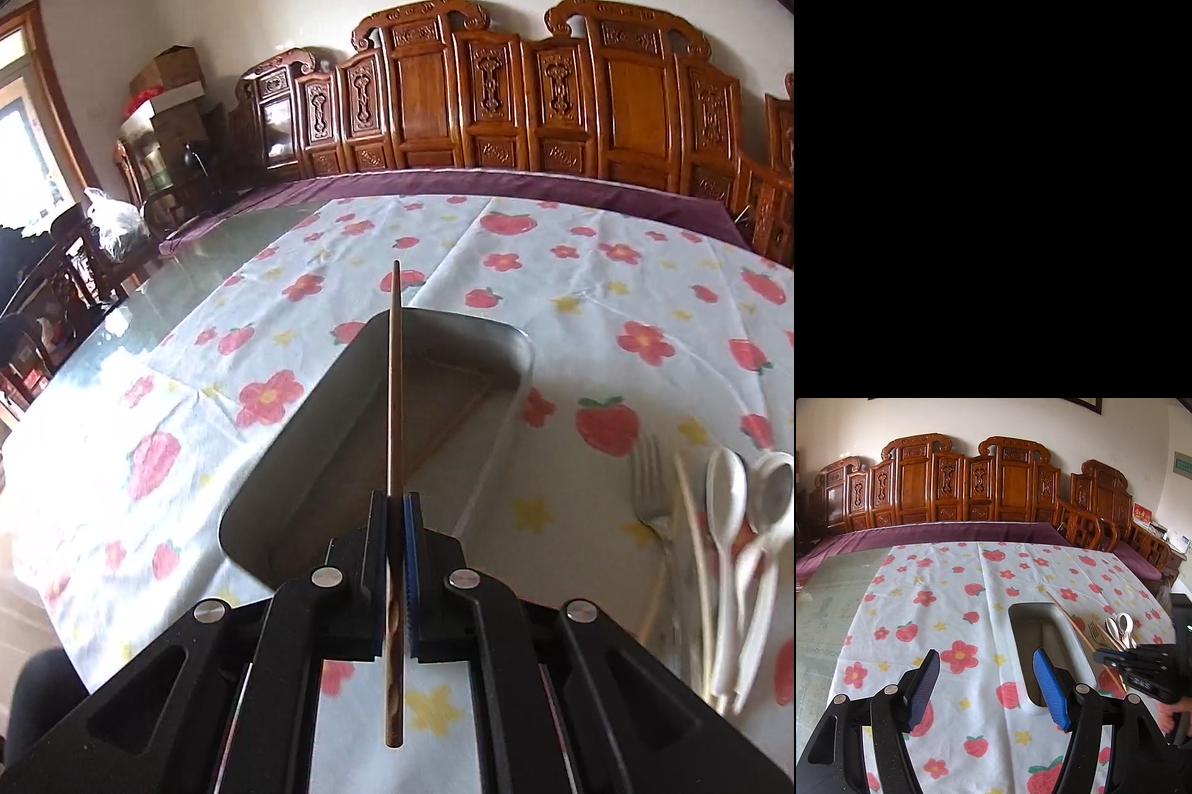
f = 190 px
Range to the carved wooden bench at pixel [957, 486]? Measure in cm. ~111.2 centimetres
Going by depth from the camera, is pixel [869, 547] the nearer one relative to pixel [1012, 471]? Yes
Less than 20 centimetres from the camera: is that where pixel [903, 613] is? No
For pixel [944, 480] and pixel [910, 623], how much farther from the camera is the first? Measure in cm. ~70.5 centimetres
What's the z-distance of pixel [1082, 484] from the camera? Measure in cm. ~118.7 centimetres
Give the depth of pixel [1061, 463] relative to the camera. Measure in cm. ~112.2 centimetres
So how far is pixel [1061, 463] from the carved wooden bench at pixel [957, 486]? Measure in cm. ~82.7 centimetres
